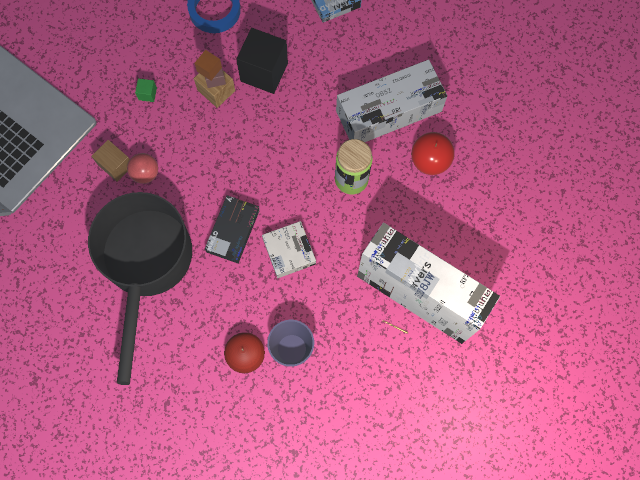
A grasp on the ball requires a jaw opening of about 0.2 feet.
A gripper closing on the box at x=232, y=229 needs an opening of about 0.2 feet.
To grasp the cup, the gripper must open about 0.3 feet.
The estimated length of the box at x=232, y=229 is 0.4 feet.
